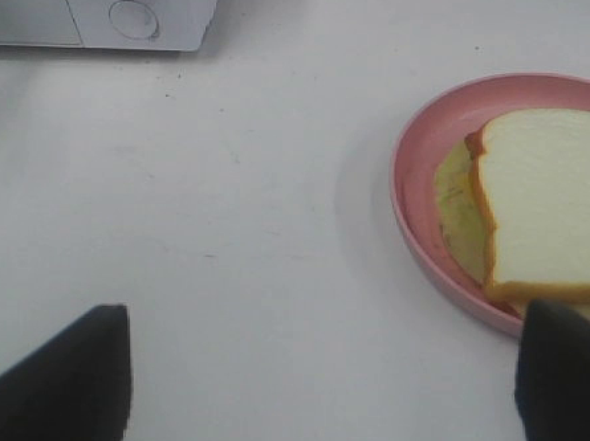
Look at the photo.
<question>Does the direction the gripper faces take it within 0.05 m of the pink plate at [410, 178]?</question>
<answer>No.</answer>
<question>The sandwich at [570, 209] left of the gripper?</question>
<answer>No.</answer>
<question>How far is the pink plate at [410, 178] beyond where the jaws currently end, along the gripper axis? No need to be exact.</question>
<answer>0.31 m.</answer>
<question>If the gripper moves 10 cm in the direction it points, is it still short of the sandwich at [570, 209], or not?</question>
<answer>Yes.</answer>
